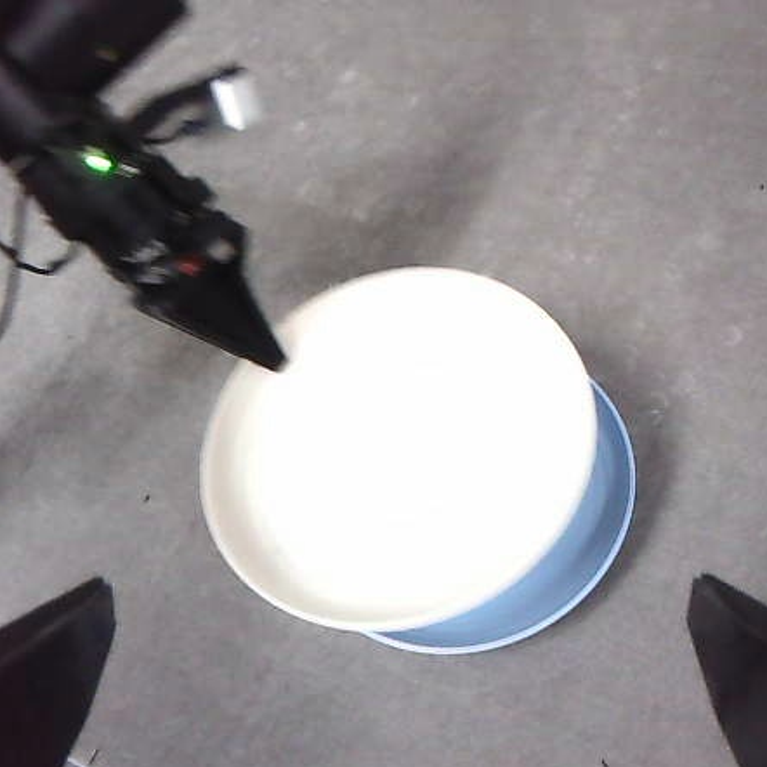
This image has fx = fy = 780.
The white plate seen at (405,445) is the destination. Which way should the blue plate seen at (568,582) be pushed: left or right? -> Left
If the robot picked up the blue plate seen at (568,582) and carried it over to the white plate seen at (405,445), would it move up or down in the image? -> Up
